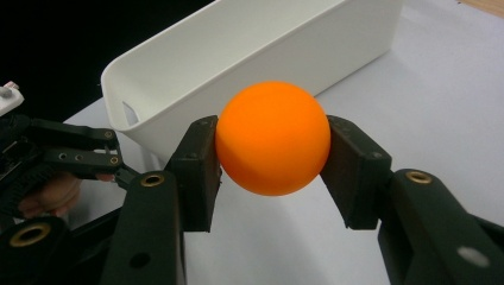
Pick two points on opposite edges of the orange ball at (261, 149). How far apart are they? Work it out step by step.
Physical size ~ 4.2 cm
Opposite edges: (232, 179), (313, 98)
Size in the image = sqrt((313 - 232)**2 + (179 - 98)**2) = 115 px
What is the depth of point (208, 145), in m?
0.085
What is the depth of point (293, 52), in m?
0.211
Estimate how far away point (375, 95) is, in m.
0.257
